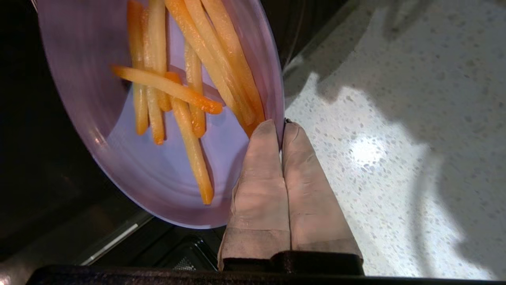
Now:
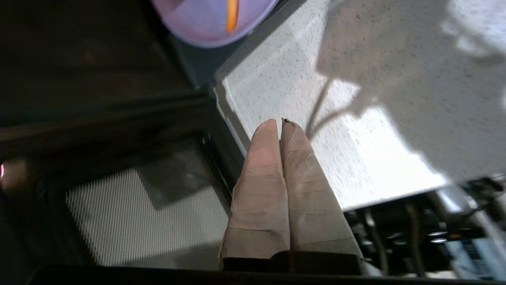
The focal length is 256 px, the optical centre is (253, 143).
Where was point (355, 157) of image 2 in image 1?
[377, 258]
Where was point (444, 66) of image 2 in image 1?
[485, 177]
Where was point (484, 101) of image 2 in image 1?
out of view
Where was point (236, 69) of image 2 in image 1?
hidden
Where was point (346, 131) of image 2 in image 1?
[361, 231]
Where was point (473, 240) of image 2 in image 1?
out of view
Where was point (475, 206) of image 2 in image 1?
out of view
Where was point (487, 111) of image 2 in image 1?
out of view
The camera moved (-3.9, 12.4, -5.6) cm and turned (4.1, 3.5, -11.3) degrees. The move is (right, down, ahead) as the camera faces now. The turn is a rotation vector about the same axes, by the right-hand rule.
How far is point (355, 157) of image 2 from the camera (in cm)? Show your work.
Same point in image 1: (377, 258)
Lens distortion: small
Without the rotation = (377, 258) rotated by (-4.1, -3.5, 11.3) degrees = (336, 299)
Shift in y = 299 − 157 = 142 px
Pixels from centre = 299 − 143 = 156 px
Depth = (focal length × move down − pixels from centre × move ahead) ÷ shift = (256 × 12.4 − 156 × (-5.6)) ÷ 142 = (3174.4 − (-873.6)) ÷ 142 = 4048 ÷ 142 = 28.5 cm
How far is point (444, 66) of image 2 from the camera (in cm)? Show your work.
Same point in image 1: (485, 177)
Lens distortion: small
Without the rotation = (485, 177) rotated by (-4.1, -3.5, 11.3) degrees = (450, 236)
Shift in y = 236 − 66 = 170 px
Pixels from centre = 236 − 143 = 93 px
Depth = (focal length × move down − pixels from centre × move ahead) ÷ shift = (256 × 12.4 − 93 × (-5.6)) ÷ 170 = (3174.4 − (-520.8)) ÷ 170 = 3695.2 ÷ 170 = 21.7 cm
